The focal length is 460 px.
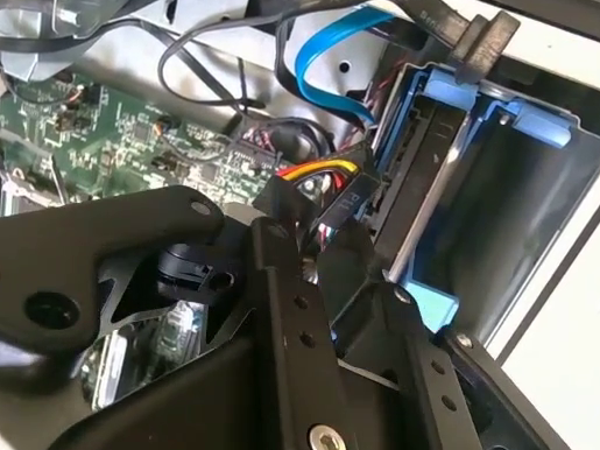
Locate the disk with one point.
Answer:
(423, 184)

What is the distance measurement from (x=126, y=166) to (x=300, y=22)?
200 millimetres

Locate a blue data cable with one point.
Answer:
(308, 55)

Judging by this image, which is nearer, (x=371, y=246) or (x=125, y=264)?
(x=125, y=264)

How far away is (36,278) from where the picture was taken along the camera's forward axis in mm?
70

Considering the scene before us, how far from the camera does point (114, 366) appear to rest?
1.071 feet

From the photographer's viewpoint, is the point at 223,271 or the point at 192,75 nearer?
the point at 223,271

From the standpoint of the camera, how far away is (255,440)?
6.7 centimetres

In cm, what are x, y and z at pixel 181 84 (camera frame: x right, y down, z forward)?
(-8.5, -10.1, 33.2)

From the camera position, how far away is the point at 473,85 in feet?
0.483

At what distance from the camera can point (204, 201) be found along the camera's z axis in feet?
0.366

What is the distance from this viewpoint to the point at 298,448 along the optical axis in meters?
0.060

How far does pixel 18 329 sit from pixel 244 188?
274mm

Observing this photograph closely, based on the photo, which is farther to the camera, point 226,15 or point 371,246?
point 226,15

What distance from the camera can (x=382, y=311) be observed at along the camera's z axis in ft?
0.376

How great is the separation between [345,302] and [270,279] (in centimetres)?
3.9

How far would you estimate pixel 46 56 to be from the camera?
0.836ft

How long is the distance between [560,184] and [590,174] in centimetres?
2.5

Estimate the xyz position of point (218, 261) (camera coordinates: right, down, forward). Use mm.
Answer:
(-19, 9, 108)
